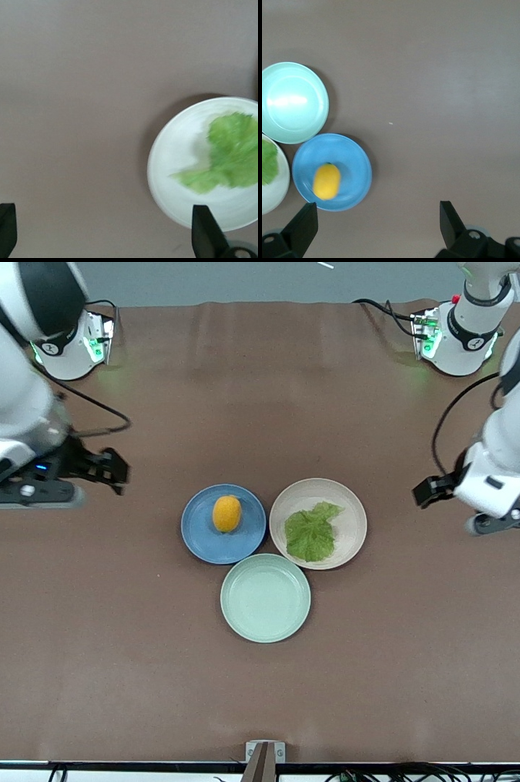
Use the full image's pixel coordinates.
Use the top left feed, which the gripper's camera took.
Right or left: which way to slide the gripper toward the lettuce at pixel (232, 152)? Answer in JSON.
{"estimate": "right"}

how far forward must the claw go to be level with the beige plate at pixel (173, 167)
Measure in cm. No need to be exact. Answer in JSON.
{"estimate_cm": 31}

How far to the side of the end effector does the beige plate at pixel (173, 167) lie (cm)? No need to be exact. Answer in JSON. Count right as positive.
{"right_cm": 9}

How far must you still advance to be level with the lettuce at pixel (232, 152) (cm)? No need to be exact. Answer in JSON.
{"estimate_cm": 30}

